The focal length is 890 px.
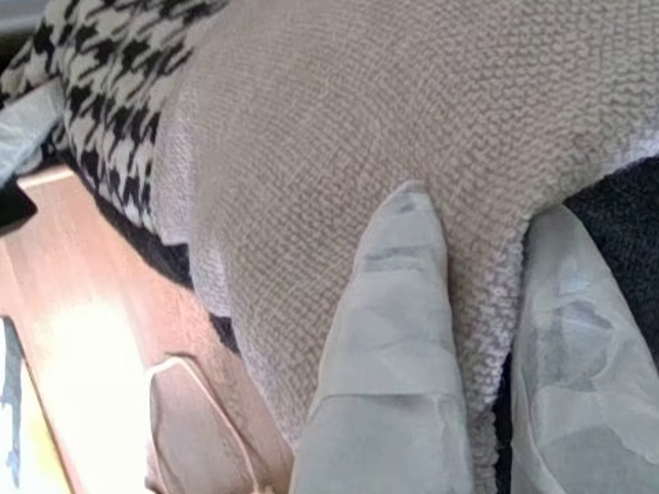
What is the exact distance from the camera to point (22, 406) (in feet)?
8.728

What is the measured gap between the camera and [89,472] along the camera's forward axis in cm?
236.1

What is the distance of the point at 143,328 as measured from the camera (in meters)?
1.845

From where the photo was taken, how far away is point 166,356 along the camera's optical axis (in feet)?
5.894

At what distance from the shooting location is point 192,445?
1.809 metres

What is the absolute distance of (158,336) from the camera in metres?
1.797

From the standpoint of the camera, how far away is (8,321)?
2.546m

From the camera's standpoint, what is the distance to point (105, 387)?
83.11 inches

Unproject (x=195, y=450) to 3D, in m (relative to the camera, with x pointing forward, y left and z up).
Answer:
(1.800, 0.271, -0.414)

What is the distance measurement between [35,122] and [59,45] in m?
0.036

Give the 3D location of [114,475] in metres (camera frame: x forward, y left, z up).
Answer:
(2.215, 0.532, -0.568)

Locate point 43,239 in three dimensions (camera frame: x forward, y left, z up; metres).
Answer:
(2.156, 0.682, 0.017)

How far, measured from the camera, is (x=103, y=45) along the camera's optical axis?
0.367m
